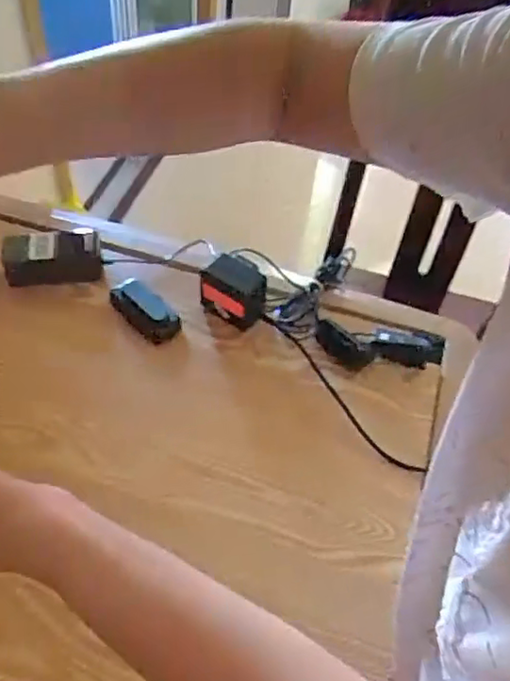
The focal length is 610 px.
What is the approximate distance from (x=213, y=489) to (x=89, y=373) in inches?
8.40

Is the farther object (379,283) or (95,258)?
(379,283)

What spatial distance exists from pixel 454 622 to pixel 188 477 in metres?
0.40

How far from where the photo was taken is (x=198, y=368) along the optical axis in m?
0.76

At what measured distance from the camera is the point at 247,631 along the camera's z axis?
341 mm

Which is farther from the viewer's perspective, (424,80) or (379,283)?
(379,283)

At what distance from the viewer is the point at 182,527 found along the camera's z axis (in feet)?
2.08

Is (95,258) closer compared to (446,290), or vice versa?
(95,258)

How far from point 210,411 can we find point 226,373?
0.06 m

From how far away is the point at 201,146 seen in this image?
413 mm

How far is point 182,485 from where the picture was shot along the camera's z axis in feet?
2.18

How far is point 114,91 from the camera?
36.7 cm

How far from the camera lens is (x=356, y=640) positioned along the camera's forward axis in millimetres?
592

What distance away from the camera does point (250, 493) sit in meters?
0.67

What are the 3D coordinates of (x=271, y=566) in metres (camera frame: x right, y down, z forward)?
(0.016, 0.229, 0.621)

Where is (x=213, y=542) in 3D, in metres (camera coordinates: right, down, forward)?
(-0.044, 0.209, 0.628)

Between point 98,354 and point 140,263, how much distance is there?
0.16 metres

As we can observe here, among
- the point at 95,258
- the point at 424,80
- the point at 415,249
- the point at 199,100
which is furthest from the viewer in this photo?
the point at 415,249

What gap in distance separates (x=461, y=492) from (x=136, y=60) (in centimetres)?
34.9

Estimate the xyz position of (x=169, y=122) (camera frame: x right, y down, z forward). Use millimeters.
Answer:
(-55, -139, 390)

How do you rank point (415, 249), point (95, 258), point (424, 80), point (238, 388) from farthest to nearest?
point (415, 249) > point (95, 258) > point (238, 388) > point (424, 80)

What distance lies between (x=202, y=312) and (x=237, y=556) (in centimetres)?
31.6

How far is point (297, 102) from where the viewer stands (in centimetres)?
40.6
